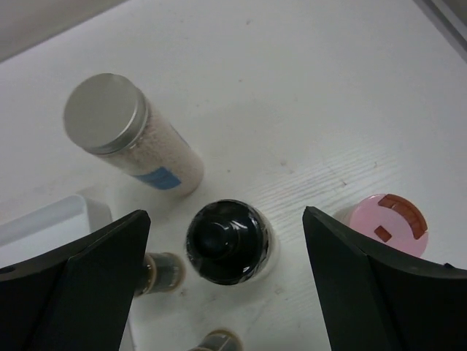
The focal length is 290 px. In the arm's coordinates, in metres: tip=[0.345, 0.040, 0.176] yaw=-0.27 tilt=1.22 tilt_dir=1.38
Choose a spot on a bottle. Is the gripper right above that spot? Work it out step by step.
Bottle: pixel (232, 244)
Going straight down, the gripper lands at: (236, 224)
Error right in the picture ≈ -0.003 m
Error up in the picture ≈ -0.011 m
Picture right, in the arm's axes = (cos(yaw), sin(yaw)) = (cos(-0.27), sin(-0.27)) = (0.964, -0.267)
Picture up, in the arm's axes = (-sin(yaw), cos(yaw)) = (0.267, 0.964)
Move = error right * picture right + error up * picture up = -0.003 * (0.964, -0.267) + (-0.011) * (0.267, 0.964) = (-0.006, -0.010) m
Target = tip + move = (0.345, 0.040) + (-0.006, -0.010) = (0.339, 0.030) m
Length of the move = sqrt((-0.006)^2 + (-0.010)^2) = 0.012 m
Lined up (within 0.02 m)? 0.012 < 0.02, so yes
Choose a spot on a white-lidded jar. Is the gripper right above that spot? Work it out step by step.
White-lidded jar: pixel (111, 120)
Going straight down, the gripper lands at: (236, 224)
Error right in the picture ≈ -0.080 m
Error up in the picture ≈ 0.069 m
Picture right, in the arm's axes = (cos(yaw), sin(yaw)) = (cos(-0.27), sin(-0.27)) = (0.964, -0.267)
Picture up, in the arm's axes = (-sin(yaw), cos(yaw)) = (0.267, 0.964)
Move = error right * picture right + error up * picture up = -0.080 * (0.964, -0.267) + 0.069 * (0.267, 0.964) = (-0.059, 0.088) m
Target = tip + move = (0.345, 0.040) + (-0.059, 0.088) = (0.286, 0.128) m
Length of the move = sqrt((-0.059)^2 + 0.088^2) = 0.106 m
Lined up (within 0.02 m)? 0.106 >= 0.02, so no
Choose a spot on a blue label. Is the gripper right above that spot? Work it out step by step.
Blue label: pixel (163, 179)
Going straight down, the gripper lands at: (236, 224)
Error right in the picture ≈ -0.082 m
Error up in the picture ≈ 0.056 m
Picture right, in the arm's axes = (cos(yaw), sin(yaw)) = (cos(-0.27), sin(-0.27)) = (0.964, -0.267)
Picture up, in the arm's axes = (-sin(yaw), cos(yaw)) = (0.267, 0.964)
Move = error right * picture right + error up * picture up = -0.082 * (0.964, -0.267) + 0.056 * (0.267, 0.964) = (-0.064, 0.076) m
Target = tip + move = (0.345, 0.040) + (-0.064, 0.076) = (0.281, 0.116) m
Length of the move = sqrt((-0.064)^2 + 0.076^2) = 0.099 m
Lined up (within 0.02 m)? 0.099 >= 0.02, so no
